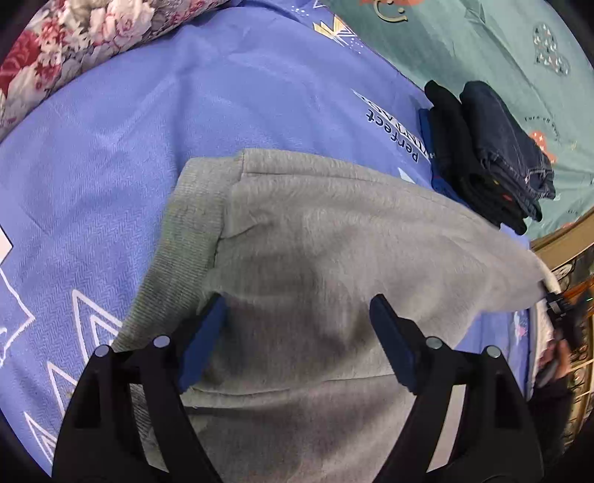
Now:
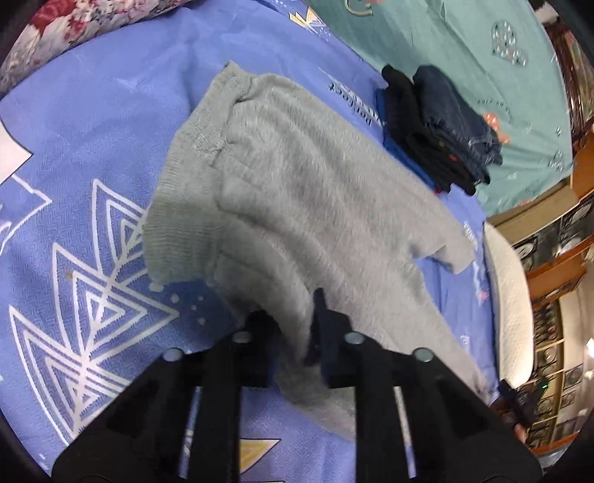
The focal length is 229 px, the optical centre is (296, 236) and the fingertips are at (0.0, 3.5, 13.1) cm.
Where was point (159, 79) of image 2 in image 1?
[143, 131]
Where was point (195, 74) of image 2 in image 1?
[187, 119]
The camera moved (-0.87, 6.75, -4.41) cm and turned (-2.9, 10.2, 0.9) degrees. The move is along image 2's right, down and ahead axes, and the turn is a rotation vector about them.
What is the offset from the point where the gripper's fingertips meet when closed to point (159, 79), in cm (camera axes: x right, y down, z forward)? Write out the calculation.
Same point in image 1: (143, 131)
Lens distortion: too large to triangulate
Estimated depth ~ 15.6 cm
Right of the camera ~ -13.7 cm
Down from the camera ~ -15.7 cm
Offset = (right, down, depth) - fingertips = (-13.7, -15.7, 15.6) - (0.0, 3.5, 13.1) = (-13.7, -19.2, 2.5) cm
Would closing now pinch that exact spot? no
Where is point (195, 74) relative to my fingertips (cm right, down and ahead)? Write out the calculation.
Same point in image 1: (187, 119)
Lens distortion: too large to triangulate
Estimated depth ~ 18.3 cm
Right of the camera ~ -11.0 cm
Down from the camera ~ -17.5 cm
Offset = (right, down, depth) - fingertips = (-11.0, -17.5, 18.3) - (0.0, 3.5, 13.1) = (-11.0, -21.0, 5.2) cm
Would closing now pinch that exact spot? no
